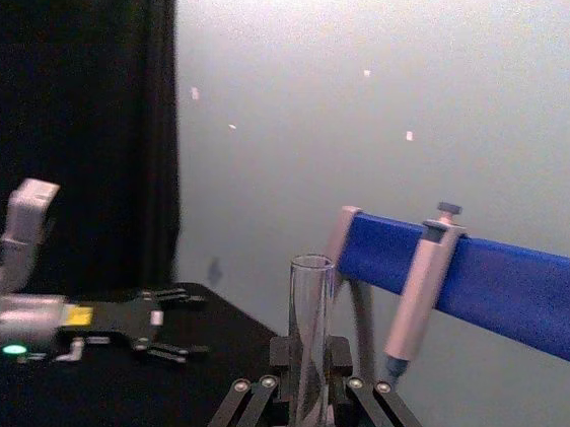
distance from camera to the surface at (x=282, y=27), in millimeters? Reply in plain English.

Roughly 692mm from the viewpoint.

is the surface at (x=18, y=262) nearer to camera compared to the surface at (x=274, y=14)

Yes

Check: the surface at (x=185, y=5) nearer than 2000mm to camera?

Yes

Is the surface at (x=107, y=72) nearer to the camera than the surface at (x=424, y=215), or the other way round? Reply in plain English.

The surface at (x=424, y=215), I think.

From the camera's point of view, is the surface at (x=299, y=323) more than 330mm away?

No

Now find how far the surface at (x=107, y=72) is from the surface at (x=299, y=323). Give it in millimeters. Reply in plain English.

roughly 985mm

The surface at (x=424, y=215) is how far from the surface at (x=185, y=5), in millimeters? Reply in plain English.

That's roughly 818mm.

